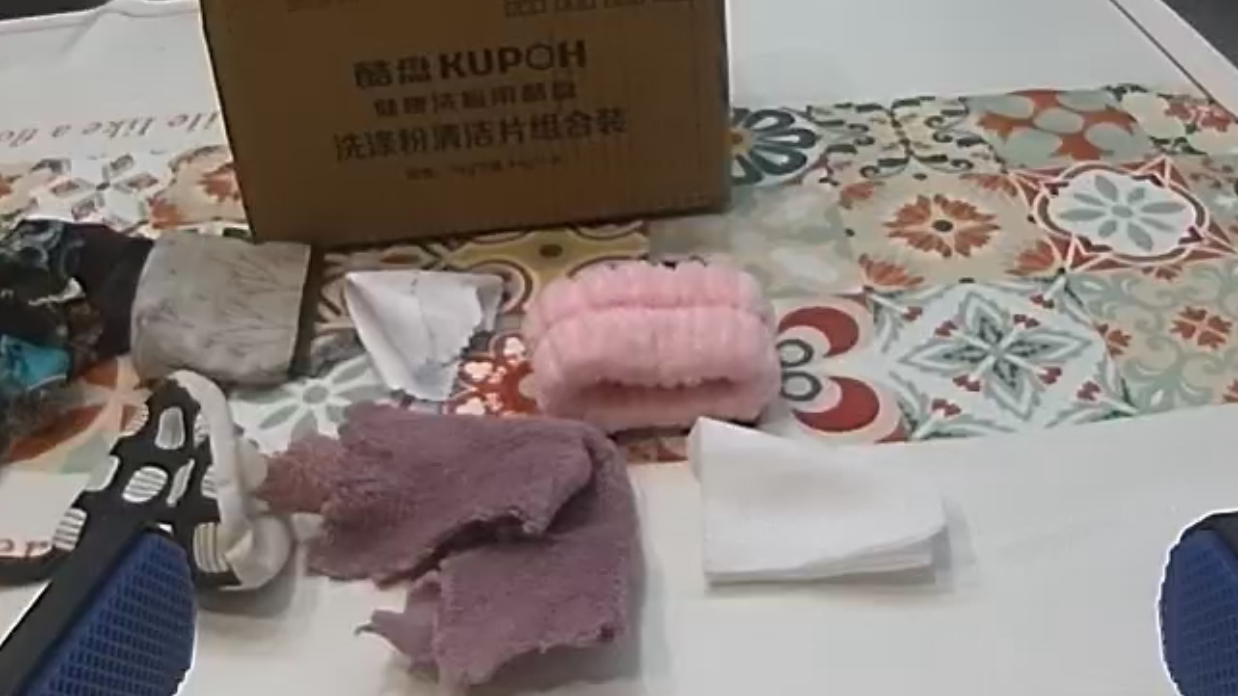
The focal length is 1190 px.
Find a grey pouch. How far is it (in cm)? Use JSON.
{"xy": [224, 303], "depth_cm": 48.9}
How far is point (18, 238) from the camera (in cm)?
47.3
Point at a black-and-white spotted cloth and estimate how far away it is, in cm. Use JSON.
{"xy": [176, 490], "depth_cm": 36.1}
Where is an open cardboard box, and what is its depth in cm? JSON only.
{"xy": [463, 62], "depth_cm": 51.4}
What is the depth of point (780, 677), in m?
0.331
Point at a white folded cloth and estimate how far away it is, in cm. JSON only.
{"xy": [814, 506], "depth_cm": 37.5}
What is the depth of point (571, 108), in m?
0.532
